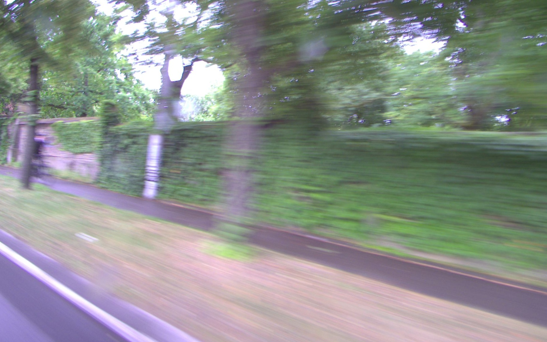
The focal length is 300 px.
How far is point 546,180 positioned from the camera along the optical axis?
5011mm

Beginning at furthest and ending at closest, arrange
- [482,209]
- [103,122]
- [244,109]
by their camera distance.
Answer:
[103,122] > [482,209] > [244,109]

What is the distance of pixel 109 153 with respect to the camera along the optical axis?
11148 mm

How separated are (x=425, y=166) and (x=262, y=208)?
3943 millimetres

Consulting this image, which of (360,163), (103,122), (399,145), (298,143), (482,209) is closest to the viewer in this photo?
(482,209)

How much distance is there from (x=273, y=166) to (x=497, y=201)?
4.75 metres

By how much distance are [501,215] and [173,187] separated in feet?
27.1

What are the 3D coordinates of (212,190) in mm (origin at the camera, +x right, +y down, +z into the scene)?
(-1758, 554, 8613)

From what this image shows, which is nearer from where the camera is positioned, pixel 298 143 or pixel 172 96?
pixel 298 143

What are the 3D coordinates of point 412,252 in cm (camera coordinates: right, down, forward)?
(289, 162, 609)

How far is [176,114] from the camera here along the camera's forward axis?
12.4 m

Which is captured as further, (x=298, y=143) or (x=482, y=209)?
(x=298, y=143)

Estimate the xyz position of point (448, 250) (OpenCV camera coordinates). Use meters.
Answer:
(3.33, 1.46, 5.58)

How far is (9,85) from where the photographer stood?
15826mm

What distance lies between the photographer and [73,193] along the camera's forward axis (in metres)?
8.33

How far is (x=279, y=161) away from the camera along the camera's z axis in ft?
24.8

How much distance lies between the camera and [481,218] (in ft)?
17.8

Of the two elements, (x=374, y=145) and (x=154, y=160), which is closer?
(x=374, y=145)

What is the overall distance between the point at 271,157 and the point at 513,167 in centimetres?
510

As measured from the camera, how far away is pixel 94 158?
1231 cm

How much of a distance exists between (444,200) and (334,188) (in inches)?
88.6

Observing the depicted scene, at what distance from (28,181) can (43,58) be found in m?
3.17

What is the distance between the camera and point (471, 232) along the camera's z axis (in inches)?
221
